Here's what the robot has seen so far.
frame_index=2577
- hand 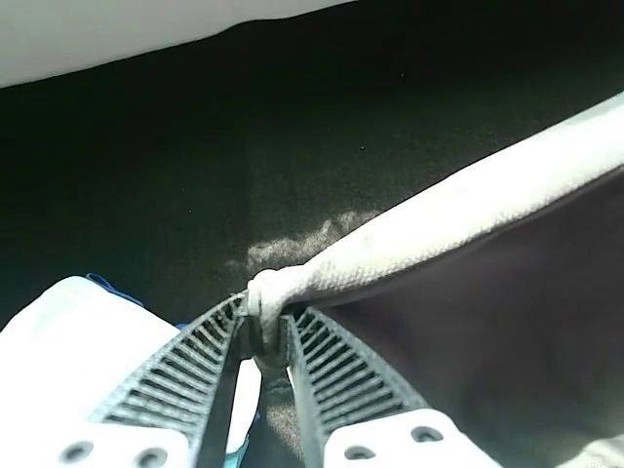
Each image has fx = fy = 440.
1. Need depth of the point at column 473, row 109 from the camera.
320 mm.
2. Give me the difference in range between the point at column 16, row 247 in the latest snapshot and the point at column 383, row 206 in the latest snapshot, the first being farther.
52 mm.
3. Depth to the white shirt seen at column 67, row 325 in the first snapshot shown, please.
292 mm.
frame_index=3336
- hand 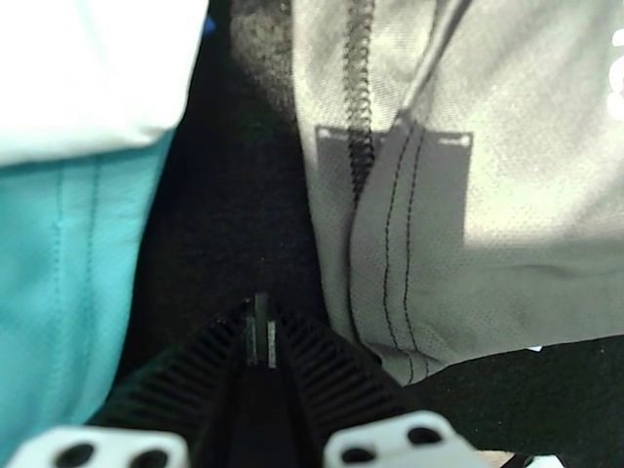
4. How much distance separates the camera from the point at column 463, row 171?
116 mm.
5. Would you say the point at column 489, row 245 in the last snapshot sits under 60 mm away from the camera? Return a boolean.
False
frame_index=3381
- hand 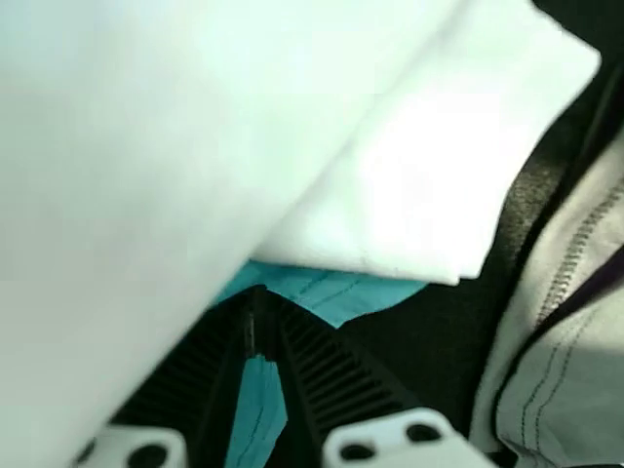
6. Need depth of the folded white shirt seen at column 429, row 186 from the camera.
108 mm.
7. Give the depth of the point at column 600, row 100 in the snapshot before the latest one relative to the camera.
113 mm.
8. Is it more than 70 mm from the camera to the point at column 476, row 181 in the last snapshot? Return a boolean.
True
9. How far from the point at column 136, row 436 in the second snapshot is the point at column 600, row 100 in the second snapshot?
129 mm.
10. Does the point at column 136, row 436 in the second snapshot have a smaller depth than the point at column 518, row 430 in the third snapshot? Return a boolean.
True
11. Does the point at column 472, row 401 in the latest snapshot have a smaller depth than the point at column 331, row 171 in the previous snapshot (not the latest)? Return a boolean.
False
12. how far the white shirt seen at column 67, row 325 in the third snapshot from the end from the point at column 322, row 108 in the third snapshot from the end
236 mm.
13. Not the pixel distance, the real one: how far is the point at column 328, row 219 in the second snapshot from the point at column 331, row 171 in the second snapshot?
13 mm.
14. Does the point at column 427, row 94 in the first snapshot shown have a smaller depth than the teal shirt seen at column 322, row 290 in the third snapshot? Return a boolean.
False
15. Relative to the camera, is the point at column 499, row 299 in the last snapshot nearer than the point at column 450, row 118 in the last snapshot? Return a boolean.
False
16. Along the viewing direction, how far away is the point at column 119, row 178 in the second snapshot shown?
100 mm.
